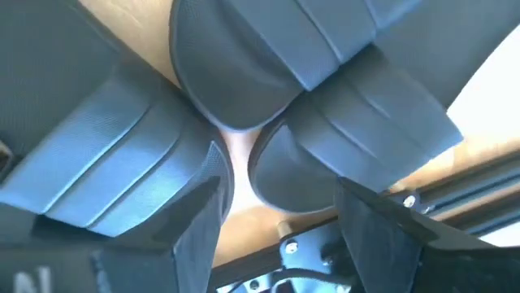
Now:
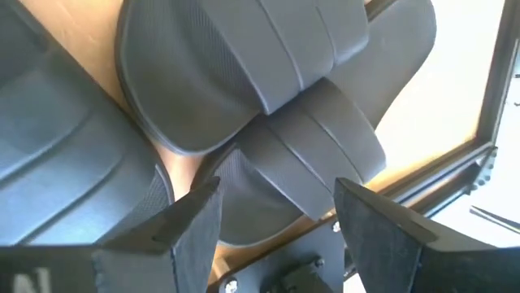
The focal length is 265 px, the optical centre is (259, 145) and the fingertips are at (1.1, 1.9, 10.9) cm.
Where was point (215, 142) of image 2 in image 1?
[263, 118]
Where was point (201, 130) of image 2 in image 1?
[249, 109]
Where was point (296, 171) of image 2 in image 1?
[341, 146]
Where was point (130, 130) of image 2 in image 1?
[186, 115]
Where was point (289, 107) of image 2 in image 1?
[333, 81]
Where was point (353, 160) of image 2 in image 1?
[412, 135]
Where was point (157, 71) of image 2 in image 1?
[208, 63]
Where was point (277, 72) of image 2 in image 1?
[308, 52]
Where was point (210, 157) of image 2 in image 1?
[263, 132]
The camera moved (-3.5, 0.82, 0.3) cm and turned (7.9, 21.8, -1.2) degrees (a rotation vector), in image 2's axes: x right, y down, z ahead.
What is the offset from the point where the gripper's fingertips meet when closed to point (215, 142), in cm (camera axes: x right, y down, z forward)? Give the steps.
Same point in image 1: (263, 118)
Lens distortion: small
With the camera's turn undone = (263, 118) rotated by (-7.9, -21.8, 1.2) degrees = (158, 153)
Parallax in x = 158 - 215 = -57 px
Pixels from centre = 158 - 259 = -101 px
Depth = (focal length * move right - pixels from centre * move ahead) / parallax = (265 * (-3.5) - (-101) * 0.3) / (-57) = (-927.5 - (-30.3)) / (-57) = -897.2 / (-57) = 15.7 cm
Right of the camera = (x - centre x) * depth / focal length = (215 - 259) * 15.7 / 265 = -2.6 cm
Down from the camera = (y - centre y) * depth / focal length = (142 - 145) * 15.7 / 265 = -0.2 cm
Offset = (right, down, depth) - fingertips = (-2.6, -0.2, 15.7) - (1.1, 1.9, 10.9) = (-3.7, -2.1, 4.8) cm
Would the fingertips close on that exact spot? no
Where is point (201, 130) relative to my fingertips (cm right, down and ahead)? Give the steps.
Same point in image 1: (249, 109)
Lens distortion: small
With the camera's turn undone = (249, 109) rotated by (-7.9, -21.8, 1.2) degrees = (142, 143)
Parallax in x = 142 - 201 = -59 px
Pixels from centre = 142 - 259 = -117 px
Depth = (focal length * move right - pixels from centre * move ahead) / parallax = (265 * (-3.5) - (-117) * 0.3) / (-59) = (-927.5 - (-35.1)) / (-59) = -892.4 / (-59) = 15.1 cm
Right of the camera = (x - centre x) * depth / focal length = (201 - 259) * 15.1 / 265 = -3.3 cm
Down from the camera = (y - centre y) * depth / focal length = (130 - 145) * 15.1 / 265 = -0.9 cm
Offset = (right, down, depth) - fingertips = (-3.3, -0.9, 15.1) - (1.1, 1.9, 10.9) = (-4.4, -2.8, 4.2) cm
Would the fingertips close on that exact spot? no
